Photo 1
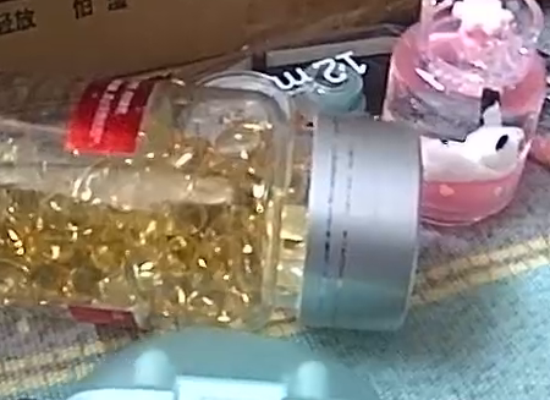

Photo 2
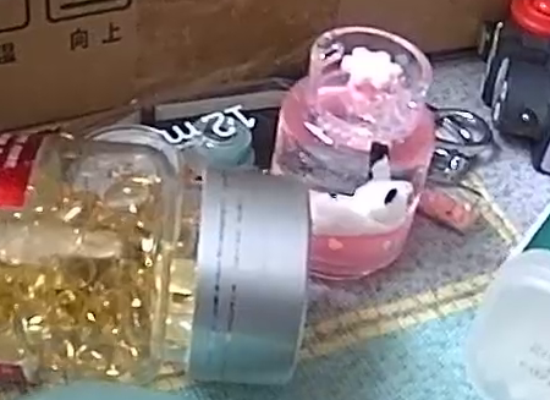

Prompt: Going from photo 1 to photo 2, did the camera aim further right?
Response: yes

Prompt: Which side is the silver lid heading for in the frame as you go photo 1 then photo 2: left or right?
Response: left

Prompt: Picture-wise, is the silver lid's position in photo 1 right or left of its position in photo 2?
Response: right

